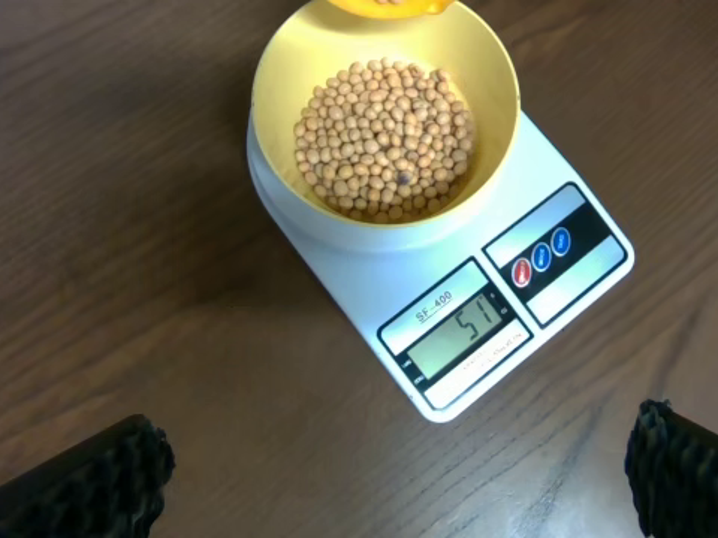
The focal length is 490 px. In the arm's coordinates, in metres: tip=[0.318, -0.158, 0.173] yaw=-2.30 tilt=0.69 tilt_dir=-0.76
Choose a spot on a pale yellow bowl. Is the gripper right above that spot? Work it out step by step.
Pale yellow bowl: pixel (326, 38)
Where the gripper would land: (387, 406)
Offset right in the picture ≈ -0.033 m
Offset up in the picture ≈ 0.177 m
Picture right, in the arm's axes = (cos(yaw), sin(yaw)) = (cos(-2.30), sin(-2.30)) = (-0.666, -0.746)
Picture up, in the arm's axes = (-sin(yaw), cos(yaw)) = (0.746, -0.666)
Move = offset right × picture right + offset up × picture up = -0.033 × (-0.666, -0.746) + 0.177 × (0.746, -0.666) = (0.154, -0.093) m
Target = tip + move = (0.318, -0.158) + (0.154, -0.093) = (0.472, -0.251) m
Distance to move = √(0.154² + (-0.093)²) = 0.180 m
Lined up (within 0.02 m)? 0.180 ≥ 0.02, so no
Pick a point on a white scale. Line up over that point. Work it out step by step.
White scale: pixel (456, 304)
Where the gripper would land: (387, 406)
Offset right in the picture ≈ 0.037 m
Offset up in the picture ≈ 0.055 m
Picture right, in the arm's axes = (cos(yaw), sin(yaw)) = (cos(-2.30), sin(-2.30)) = (-0.666, -0.746)
Picture up, in the arm's axes = (-sin(yaw), cos(yaw)) = (0.746, -0.666)
Move = offset right × picture right + offset up × picture up = 0.037 × (-0.666, -0.746) + 0.055 × (0.746, -0.666) = (0.016, -0.064) m
Target = tip + move = (0.318, -0.158) + (0.016, -0.064) = (0.334, -0.222) m
Distance to move = √(0.016² + (-0.064)²) = 0.066 m
Already lined up (within 0.02 m)? 0.066 ≥ 0.02, so no
